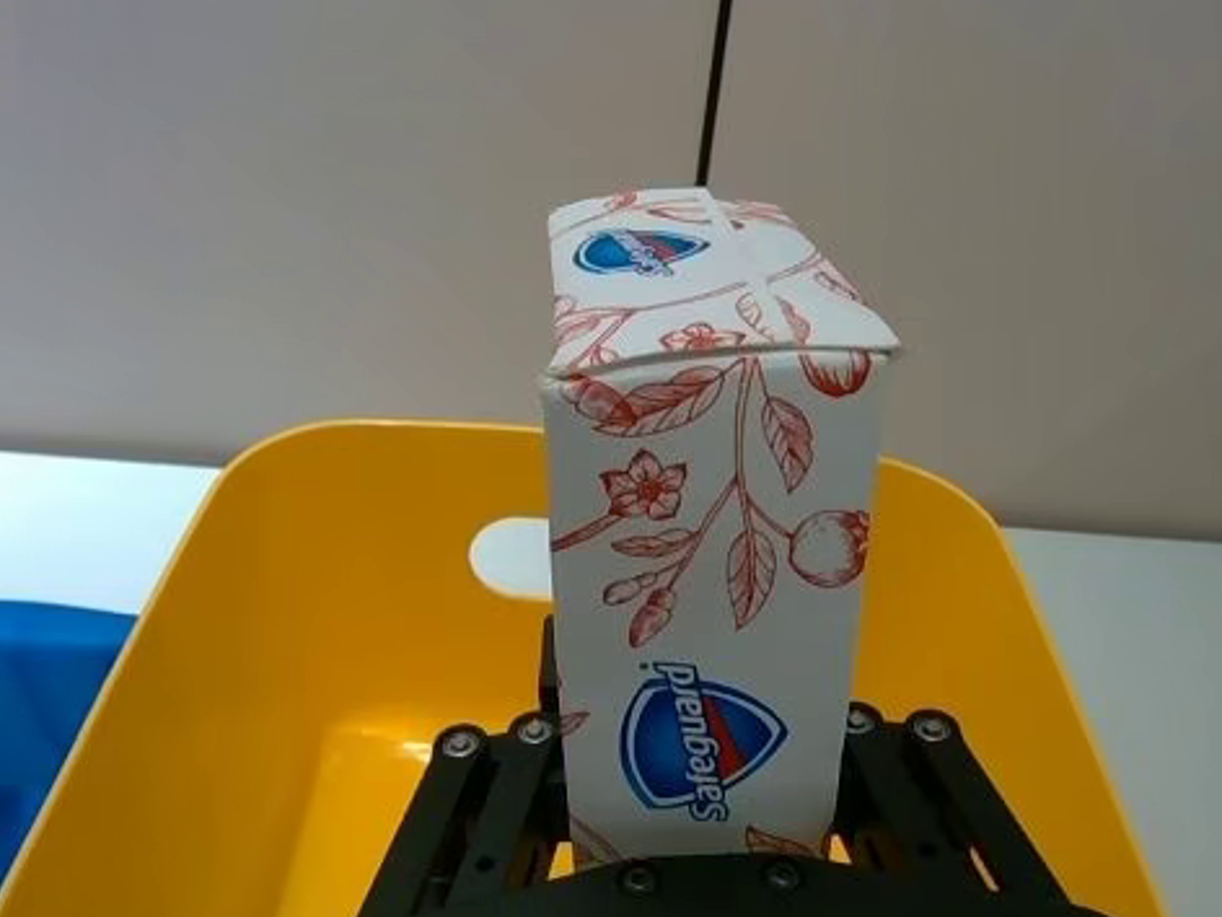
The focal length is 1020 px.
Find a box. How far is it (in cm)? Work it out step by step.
Location: (705, 558)
Opposite edges: (550, 529), (868, 514)
Size in pixels = √((868 − 550)² + (529 − 514)²) = 318 px
Physical size ≈ 3.5 cm
Depth = focal length × physical size ÷ size in pixels = 1020 × 3.5 ÷ 318 = 11.2 cm
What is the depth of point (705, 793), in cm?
13.5
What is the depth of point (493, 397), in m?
0.43
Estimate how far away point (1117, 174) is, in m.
0.37
